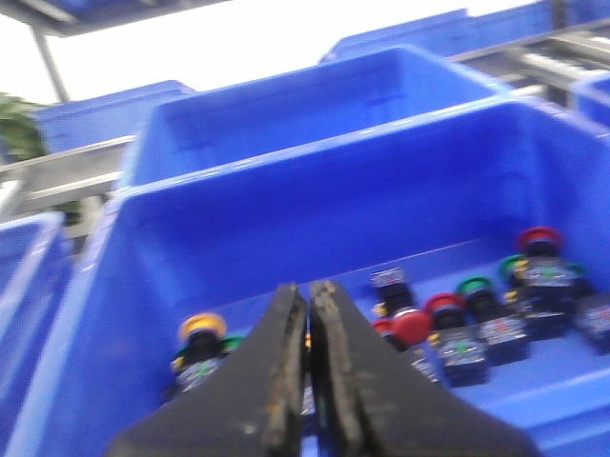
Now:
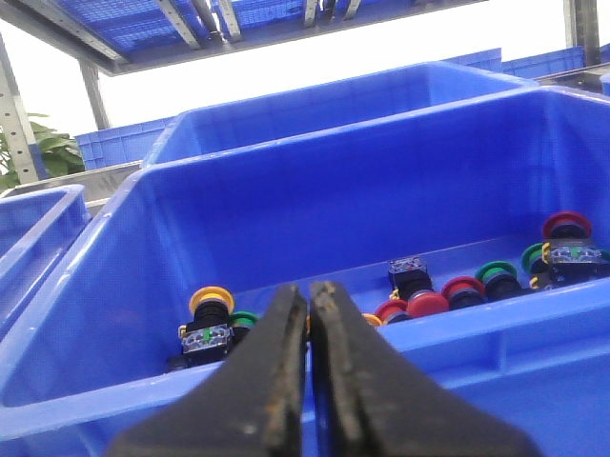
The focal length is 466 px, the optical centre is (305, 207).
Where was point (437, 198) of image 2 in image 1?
[416, 206]
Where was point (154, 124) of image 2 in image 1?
[115, 96]
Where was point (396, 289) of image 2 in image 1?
[381, 302]
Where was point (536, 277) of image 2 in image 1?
[513, 292]
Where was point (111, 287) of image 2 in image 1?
[108, 340]
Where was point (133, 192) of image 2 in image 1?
[117, 223]
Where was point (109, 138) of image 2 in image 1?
[70, 112]
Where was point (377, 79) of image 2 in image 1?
[352, 65]
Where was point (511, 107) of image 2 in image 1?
[489, 118]
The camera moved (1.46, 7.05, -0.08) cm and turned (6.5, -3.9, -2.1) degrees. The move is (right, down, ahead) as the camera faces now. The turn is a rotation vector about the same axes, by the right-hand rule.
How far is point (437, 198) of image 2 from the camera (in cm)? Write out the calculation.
In image 1: (416, 206)
Lens distortion: small
Corrected for the turn = (416, 206) rotated by (-6.5, 3.9, 2.1) degrees = (450, 264)
Parallax in y = 264 - 198 = 66 px
Pixels from centre = 264 - 207 = 57 px
Depth = (focal length * move down - pixels from centre * move ahead) / parallax = (466 * 7.05 - 57 * (-0.08)) / 66 = (3285.3 - (-4.56)) / 66 = 3289.86 / 66 = 49.8 cm
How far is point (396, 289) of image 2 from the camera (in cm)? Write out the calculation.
In image 1: (381, 302)
Lens distortion: small
Corrected for the turn = (381, 302) rotated by (-6.5, 3.9, 2.1) degrees = (412, 364)
Parallax in y = 364 - 289 = 75 px
Pixels from centre = 364 - 207 = 157 px
Depth = (focal length * move down - pixels from centre * move ahead) / parallax = (466 * 7.05 - 157 * (-0.08)) / 75 = (3285.3 - (-12.56)) / 75 = 3297.86 / 75 = 44.0 cm
